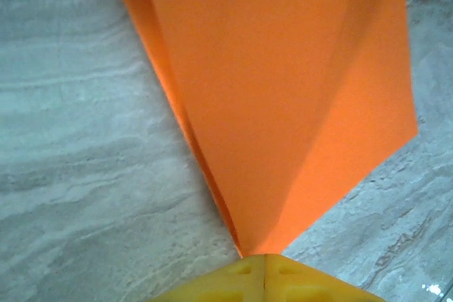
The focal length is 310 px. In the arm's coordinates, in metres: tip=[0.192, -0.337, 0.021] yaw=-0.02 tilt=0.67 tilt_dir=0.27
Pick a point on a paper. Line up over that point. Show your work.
Paper: pixel (285, 107)
Going straight down, the gripper lands at: (246, 259)
Offset right in the image ≈ 0.009 m
Offset up in the image ≈ 0.048 m
Image right, in the arm's axes = (cos(yaw), sin(yaw)) = (cos(-0.02), sin(-0.02)) = (1.000, -0.020)
Image up, in the arm's axes = (-sin(yaw), cos(yaw)) = (0.020, 1.000)
Move = offset right · image right + offset up · image up = 0.009 · (1.000, -0.020) + 0.048 · (0.020, 1.000) = (0.010, 0.048) m
Target = tip + move = (0.192, -0.337) + (0.010, 0.048) = (0.202, -0.289) m
Distance to move = √(0.010² + 0.048²) = 0.049 m
Lined up before moving (within 0.02 m)? 0.049 ≥ 0.02, so no
